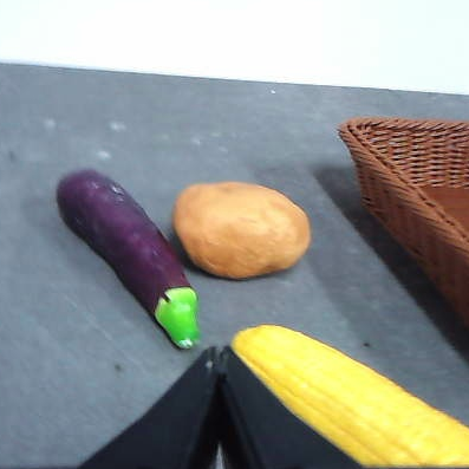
For someone behind the camera facing the same way, is the eggplant on their left-hand side?
A) yes B) no
A
To bring the eggplant toward the potato, should the gripper drag it leftward in the image?
A) no B) yes
A
